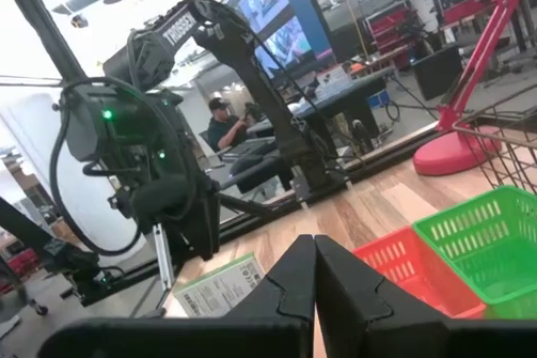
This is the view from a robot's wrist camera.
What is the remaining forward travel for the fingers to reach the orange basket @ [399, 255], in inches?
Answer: About 9.2 inches
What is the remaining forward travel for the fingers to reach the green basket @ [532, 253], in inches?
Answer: About 7.8 inches
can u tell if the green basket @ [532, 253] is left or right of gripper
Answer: Right
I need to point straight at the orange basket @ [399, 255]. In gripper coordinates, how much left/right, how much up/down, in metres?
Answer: 0.119 metres to the right; 0.147 metres down
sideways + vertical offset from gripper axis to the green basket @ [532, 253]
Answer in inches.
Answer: 9.2 inches to the right; 4.8 inches down
